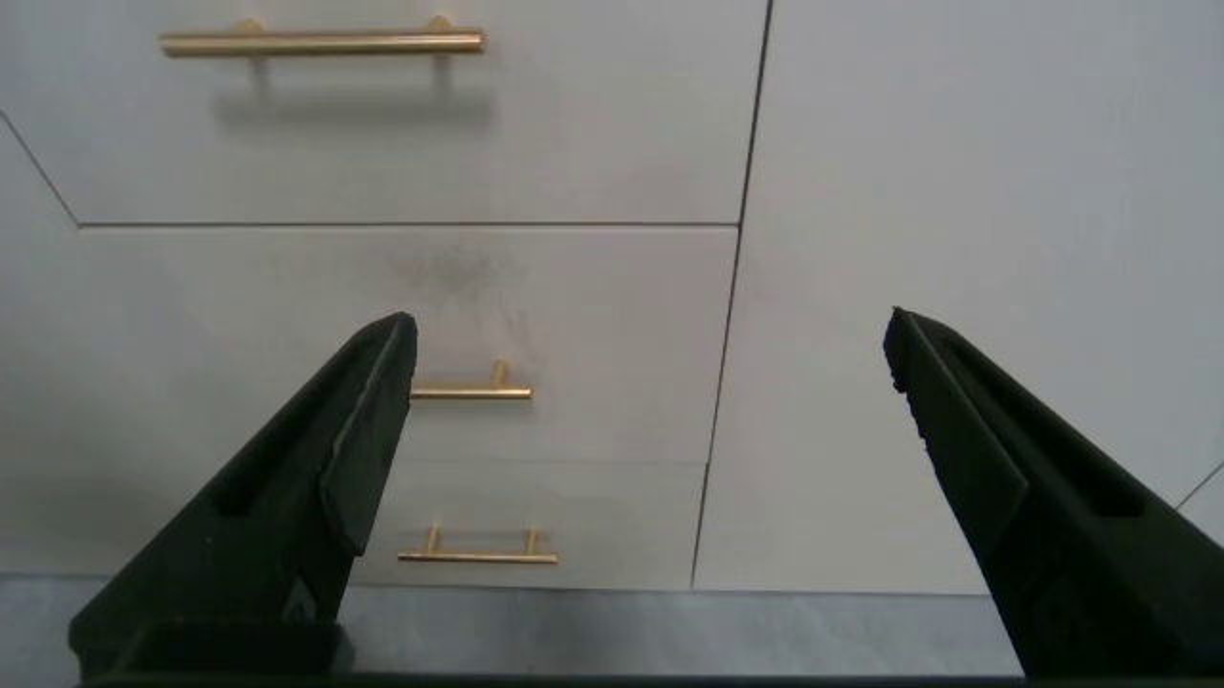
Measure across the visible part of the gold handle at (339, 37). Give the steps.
Actual size ~ 14.0 cm
Opposite edges: (159, 39), (484, 36)
Size in pixels = sqrt((484 - 159)**2 + (39 - 36)**2) = 325 px
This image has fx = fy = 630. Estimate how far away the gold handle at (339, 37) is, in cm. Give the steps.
Distance = focal length * actual size / size in pixels = 630 * 14.0 / 325 = 27.1 cm
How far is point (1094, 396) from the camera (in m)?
0.449
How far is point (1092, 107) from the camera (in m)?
0.299
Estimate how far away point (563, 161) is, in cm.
33.0
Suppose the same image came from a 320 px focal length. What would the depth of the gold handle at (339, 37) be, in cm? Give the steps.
Distance = focal length * actual size / size in pixels = 320 * 14.0 / 325 = 13.8 cm
